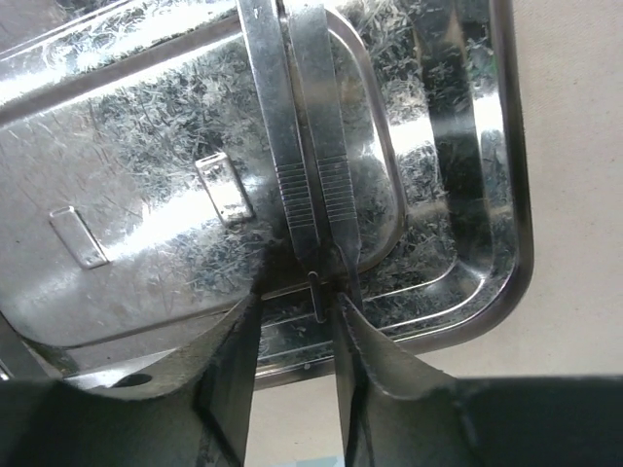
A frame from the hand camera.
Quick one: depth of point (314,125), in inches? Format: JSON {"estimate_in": 4.6}
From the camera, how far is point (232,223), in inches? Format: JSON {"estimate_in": 5.3}
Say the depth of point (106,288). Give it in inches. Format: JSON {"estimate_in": 5.9}
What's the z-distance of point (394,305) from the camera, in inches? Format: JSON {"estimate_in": 5.9}
